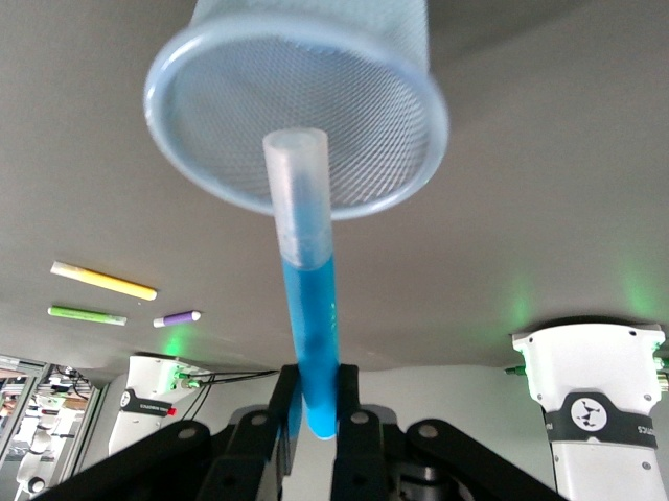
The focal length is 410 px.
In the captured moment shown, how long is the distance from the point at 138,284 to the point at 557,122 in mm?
542

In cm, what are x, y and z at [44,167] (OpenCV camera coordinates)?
(-23.8, -6.9, 32.6)

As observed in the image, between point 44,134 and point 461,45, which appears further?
point 44,134

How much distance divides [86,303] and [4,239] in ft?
0.804

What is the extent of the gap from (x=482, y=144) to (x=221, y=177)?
0.180 meters

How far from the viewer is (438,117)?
11.2cm

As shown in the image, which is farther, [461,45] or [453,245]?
[453,245]

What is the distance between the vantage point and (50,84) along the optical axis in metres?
0.243

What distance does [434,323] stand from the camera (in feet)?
1.984

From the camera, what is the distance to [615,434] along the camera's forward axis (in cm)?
45.8

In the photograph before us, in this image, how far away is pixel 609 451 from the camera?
455 millimetres

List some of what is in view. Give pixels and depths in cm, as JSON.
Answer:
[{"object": "marker", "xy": [303, 282], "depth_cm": 12.2}]

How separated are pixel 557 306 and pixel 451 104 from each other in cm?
37.3

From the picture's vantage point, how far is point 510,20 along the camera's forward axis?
184 millimetres

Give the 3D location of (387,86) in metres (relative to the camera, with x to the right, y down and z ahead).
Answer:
(0.019, -0.063, 0.154)

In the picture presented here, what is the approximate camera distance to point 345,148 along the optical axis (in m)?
0.162

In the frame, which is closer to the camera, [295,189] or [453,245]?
[295,189]

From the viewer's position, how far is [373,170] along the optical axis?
157mm
